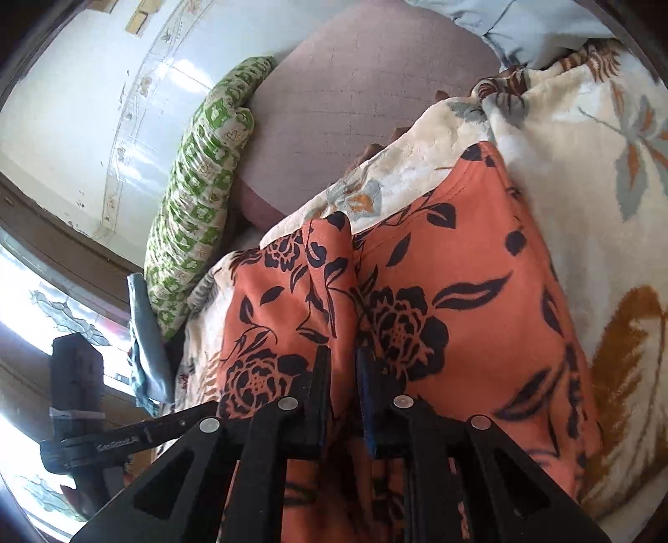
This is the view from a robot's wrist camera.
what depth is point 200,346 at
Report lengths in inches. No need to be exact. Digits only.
18
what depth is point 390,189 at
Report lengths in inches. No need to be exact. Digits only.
10
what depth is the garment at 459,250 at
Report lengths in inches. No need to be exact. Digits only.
5
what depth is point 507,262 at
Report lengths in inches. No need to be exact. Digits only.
4
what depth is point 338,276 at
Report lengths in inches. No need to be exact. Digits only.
5
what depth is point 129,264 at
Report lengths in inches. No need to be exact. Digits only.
37
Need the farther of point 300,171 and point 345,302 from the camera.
point 300,171
